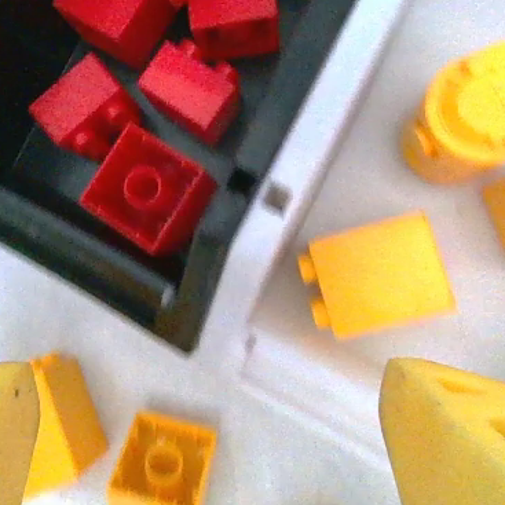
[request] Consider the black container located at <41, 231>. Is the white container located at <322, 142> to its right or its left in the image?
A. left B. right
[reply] B
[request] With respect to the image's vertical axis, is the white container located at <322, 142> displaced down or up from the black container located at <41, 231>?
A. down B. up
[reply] B
